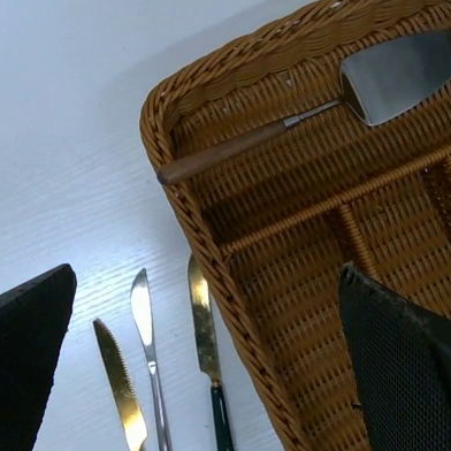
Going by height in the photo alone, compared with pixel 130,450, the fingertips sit higher.
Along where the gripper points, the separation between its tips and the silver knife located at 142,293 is 10.4 cm.
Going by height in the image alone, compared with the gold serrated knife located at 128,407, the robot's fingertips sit higher.
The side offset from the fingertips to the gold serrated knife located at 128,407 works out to 7.0 cm left.
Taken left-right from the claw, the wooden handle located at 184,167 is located 1.9 cm left.
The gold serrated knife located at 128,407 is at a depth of 36.2 cm.
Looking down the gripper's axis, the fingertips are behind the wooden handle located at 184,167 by 12.8 cm.
